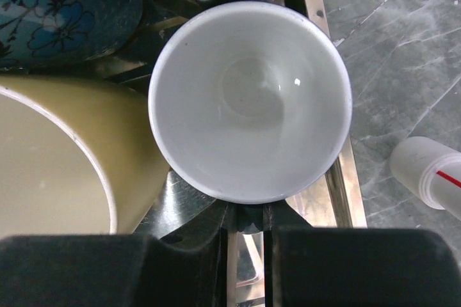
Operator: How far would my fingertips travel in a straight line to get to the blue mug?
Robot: 4 inches
